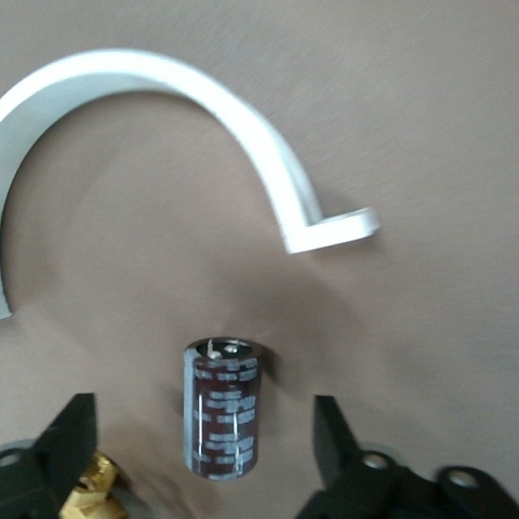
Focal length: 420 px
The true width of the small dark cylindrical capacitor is 2.8 cm.
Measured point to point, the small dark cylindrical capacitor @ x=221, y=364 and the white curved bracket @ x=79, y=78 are 12.0 cm apart.
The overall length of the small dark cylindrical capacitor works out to 5.2 cm.
